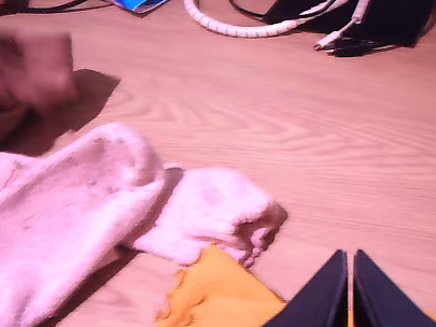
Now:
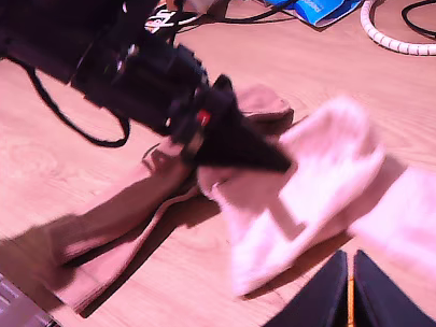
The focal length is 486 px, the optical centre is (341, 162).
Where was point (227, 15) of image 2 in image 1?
[30, 4]
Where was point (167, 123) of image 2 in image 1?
out of view
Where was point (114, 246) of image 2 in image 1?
out of view
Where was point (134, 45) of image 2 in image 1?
moved
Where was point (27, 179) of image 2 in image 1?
out of view
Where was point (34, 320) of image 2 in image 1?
out of view
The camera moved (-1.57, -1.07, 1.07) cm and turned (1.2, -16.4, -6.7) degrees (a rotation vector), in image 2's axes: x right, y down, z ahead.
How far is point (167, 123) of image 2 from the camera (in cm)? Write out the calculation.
Same point in image 1: out of view, so can't triangulate
Depth by eye ≈ 33.4 cm
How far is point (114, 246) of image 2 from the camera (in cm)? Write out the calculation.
Same point in image 1: out of view, so can't triangulate
Depth by eye ≈ 42.0 cm
